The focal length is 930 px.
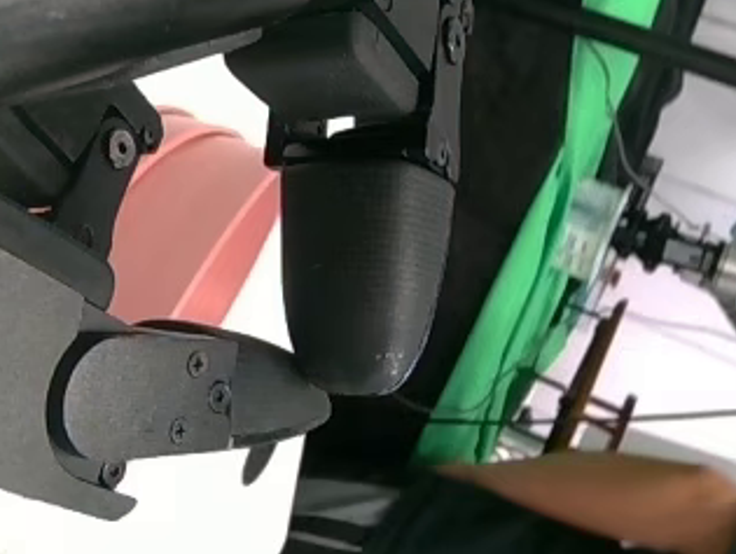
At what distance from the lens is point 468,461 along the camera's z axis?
3.607 ft

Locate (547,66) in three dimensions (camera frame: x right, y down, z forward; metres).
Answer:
(0.159, -0.186, 0.818)

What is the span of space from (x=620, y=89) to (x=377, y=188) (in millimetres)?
855

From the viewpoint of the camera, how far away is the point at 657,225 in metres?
1.310

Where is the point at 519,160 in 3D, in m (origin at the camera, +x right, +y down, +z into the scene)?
(0.141, -0.109, 0.866)

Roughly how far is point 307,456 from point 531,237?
1.126 feet

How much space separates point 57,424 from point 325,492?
891 millimetres

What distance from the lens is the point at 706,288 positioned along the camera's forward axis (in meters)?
1.332

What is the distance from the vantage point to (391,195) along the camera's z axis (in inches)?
5.24

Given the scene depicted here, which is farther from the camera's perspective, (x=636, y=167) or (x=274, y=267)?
(x=636, y=167)

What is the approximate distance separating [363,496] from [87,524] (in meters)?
0.519

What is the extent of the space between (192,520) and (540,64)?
48.4cm

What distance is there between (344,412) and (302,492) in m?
0.115

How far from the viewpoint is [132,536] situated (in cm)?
54.2

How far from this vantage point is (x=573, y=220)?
1.022 metres

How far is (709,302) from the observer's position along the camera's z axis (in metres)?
2.001

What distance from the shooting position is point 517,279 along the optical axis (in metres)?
0.940

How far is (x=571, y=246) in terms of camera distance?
40.58 inches

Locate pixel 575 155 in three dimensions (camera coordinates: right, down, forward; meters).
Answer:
(0.197, -0.116, 0.886)
